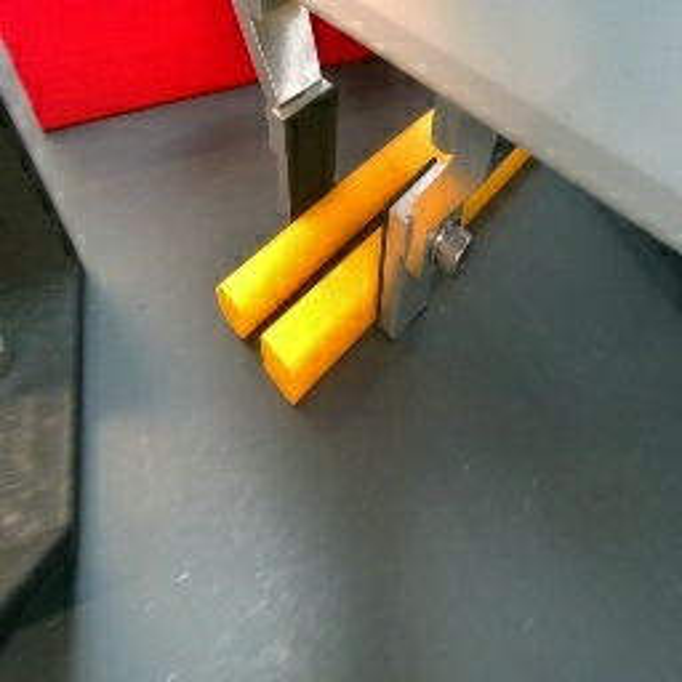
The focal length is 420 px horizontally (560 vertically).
The spot at pixel [198, 454] — depth (centimetres)? -> Around 12 cm.
The spot at pixel [81, 371] — depth (centimetres)? -> Around 13 cm.
The spot at pixel [19, 366] — depth (centimetres)? -> Around 12 cm.
The spot at pixel [459, 43] — depth (centimetres)? -> Around 7 cm.
The spot at pixel [456, 198] — depth (centimetres)? -> Around 11 cm.
The spot at pixel [419, 582] — depth (centimetres)? -> Around 11 cm.
In this picture, how far from the camera is the spot at pixel [33, 70] (centimetres)? -> Around 17 cm.
